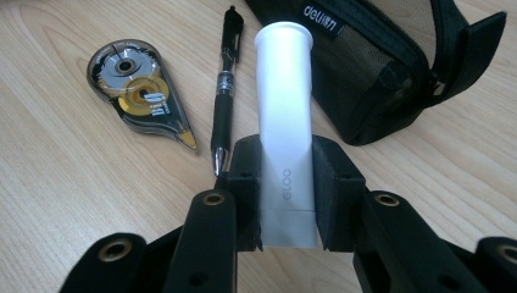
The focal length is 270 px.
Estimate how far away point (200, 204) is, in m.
0.07
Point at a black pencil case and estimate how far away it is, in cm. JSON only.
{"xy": [401, 53], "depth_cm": 11.7}
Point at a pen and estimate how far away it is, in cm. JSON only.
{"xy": [234, 21], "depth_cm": 20.5}
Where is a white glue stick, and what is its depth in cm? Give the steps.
Position in the image: (284, 39)
Opposite edges: (260, 135), (311, 134)
Apparent size = sqrt((311 - 260)**2 + (135 - 134)**2) = 51 px
Physical size ~ 2.0 cm
Distance from the camera = focal length * physical size / apparent size = 270 * 2.0 / 51 = 10.6 cm
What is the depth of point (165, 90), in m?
0.17
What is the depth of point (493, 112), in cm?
18.3
